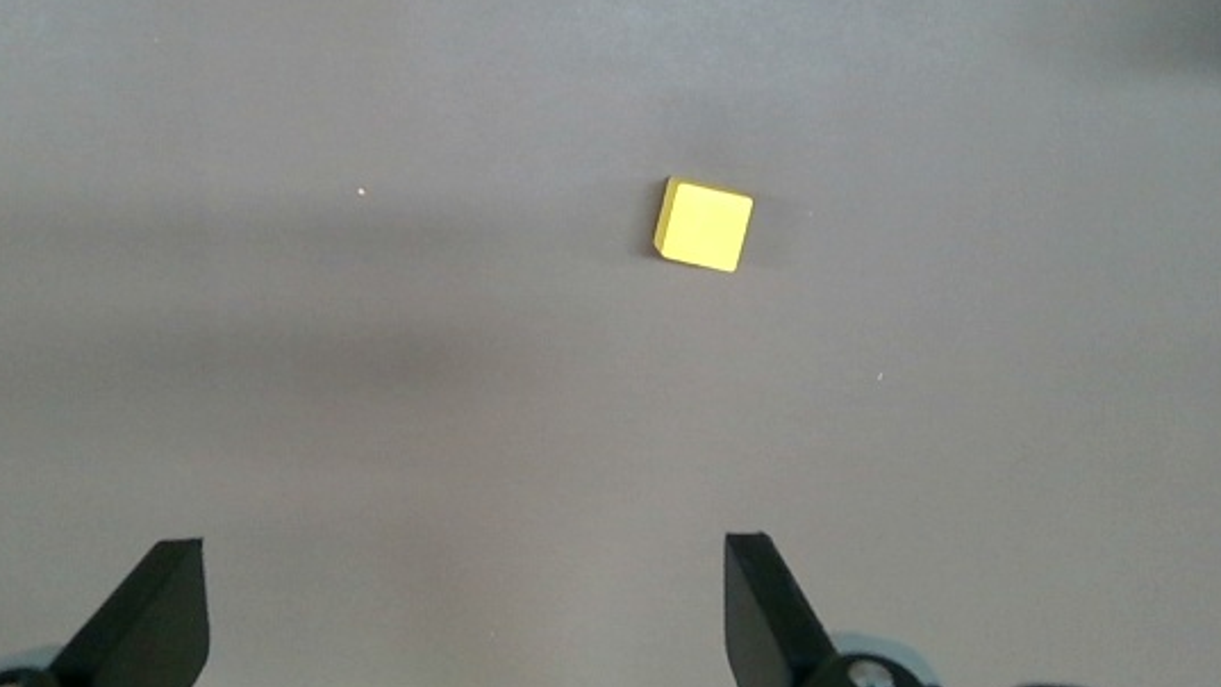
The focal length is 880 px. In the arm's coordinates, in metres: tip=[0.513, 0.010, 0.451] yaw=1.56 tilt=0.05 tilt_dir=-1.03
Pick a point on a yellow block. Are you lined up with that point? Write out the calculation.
Yellow block: at (703, 217)
Going straight down, the gripper lands at: (532, 222)
Error right in the image ~ 0.110 m
Error up in the image ~ 0.010 m
Image right, in the arm's axes = (cos(yaw), sin(yaw)) = (cos(1.56), sin(1.56)) = (0.011, 1.000)
Image up, in the arm's axes = (-sin(yaw), cos(yaw)) = (-1.000, 0.011)
Move = error right * image right + error up * image up = 0.110 * (0.011, 1.000) + 0.010 * (-1.000, 0.011) = (-0.009, 0.110) m
Target = tip + move = (0.513, 0.010) + (-0.009, 0.110) = (0.504, 0.120) m
Length of the move = sqrt((-0.009)**2 + 0.110**2) = 0.110 m
Lined up (within 0.02 m)? 0.110 >= 0.02, so no
